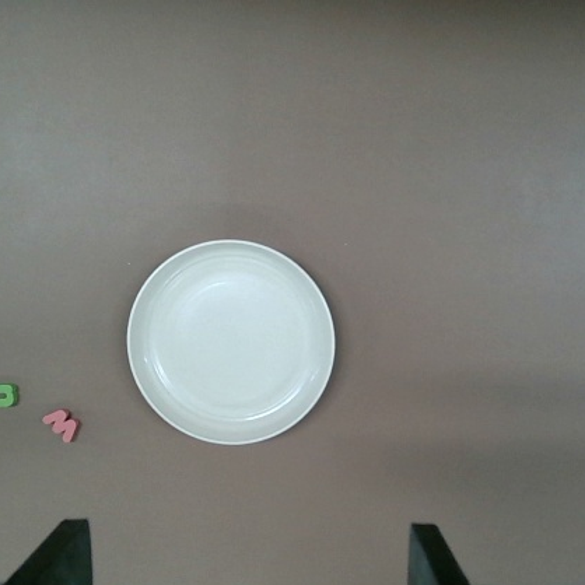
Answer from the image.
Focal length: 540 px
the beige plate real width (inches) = 7.8
